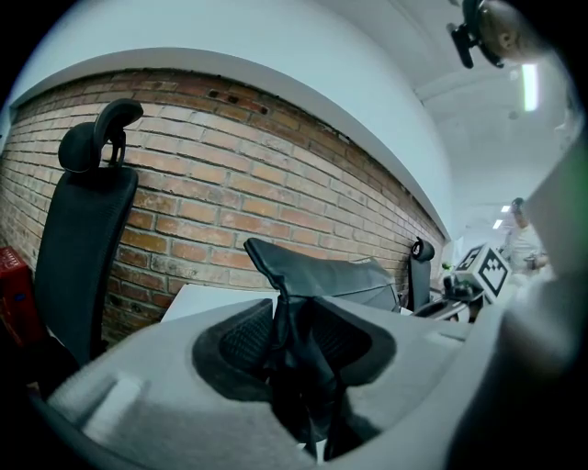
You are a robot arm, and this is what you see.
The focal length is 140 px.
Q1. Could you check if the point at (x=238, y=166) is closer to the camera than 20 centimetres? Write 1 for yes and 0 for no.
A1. 0

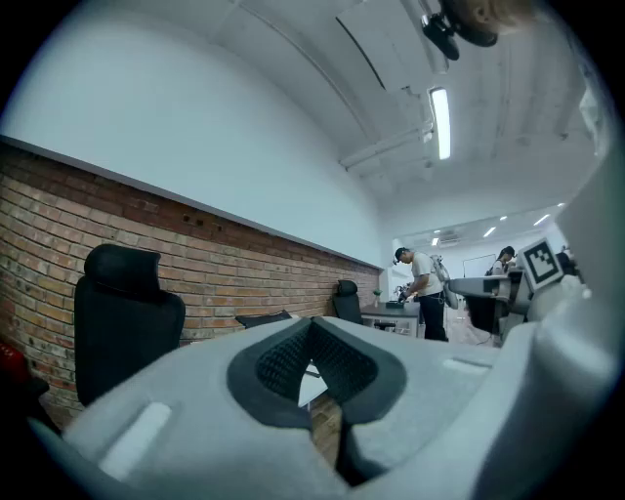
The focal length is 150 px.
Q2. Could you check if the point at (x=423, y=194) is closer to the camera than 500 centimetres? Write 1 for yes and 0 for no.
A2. 1

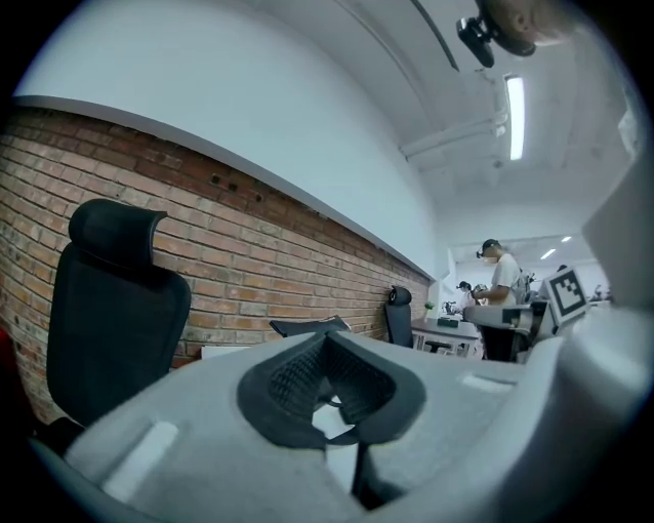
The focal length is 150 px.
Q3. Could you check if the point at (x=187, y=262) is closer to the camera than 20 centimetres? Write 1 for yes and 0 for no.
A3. 0

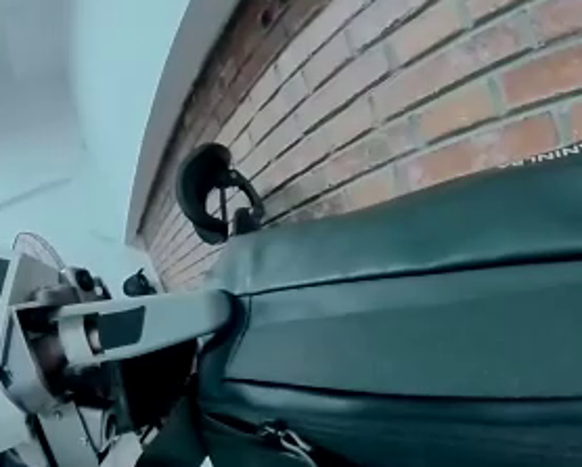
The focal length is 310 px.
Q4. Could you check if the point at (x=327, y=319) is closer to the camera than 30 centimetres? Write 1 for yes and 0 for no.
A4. 1

